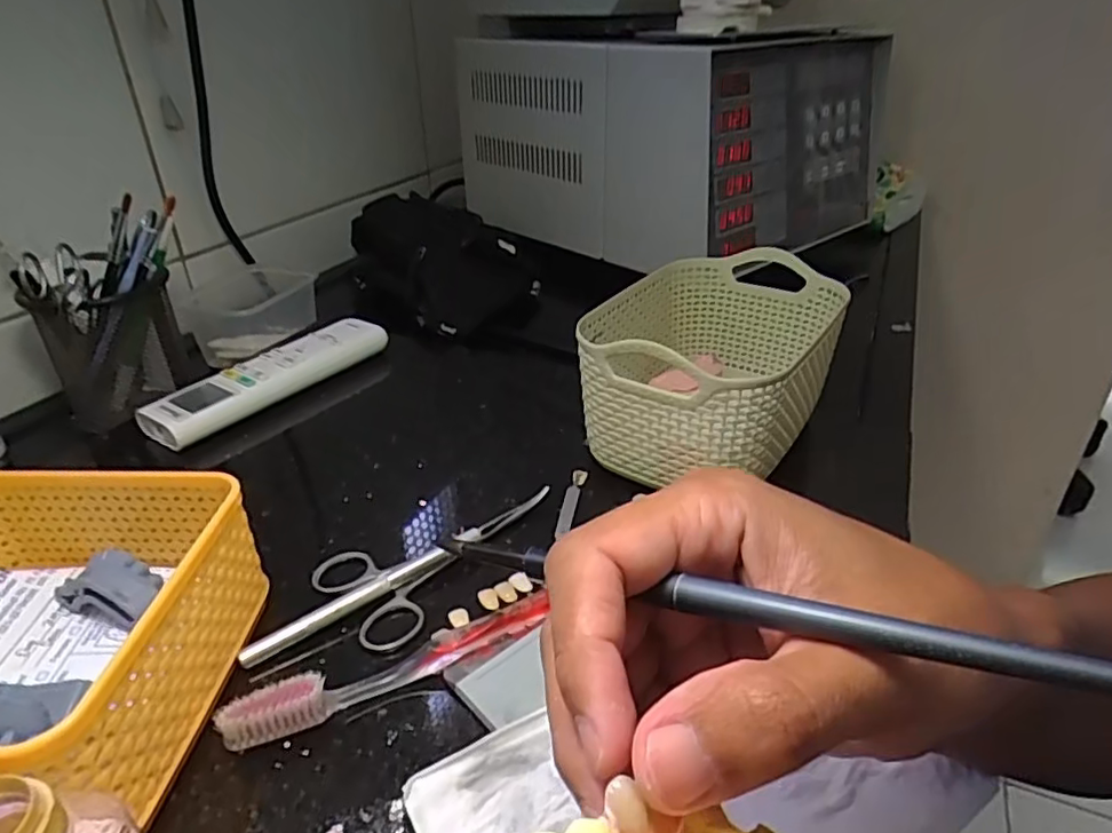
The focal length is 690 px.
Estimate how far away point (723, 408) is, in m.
0.362
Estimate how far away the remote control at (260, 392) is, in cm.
48.3
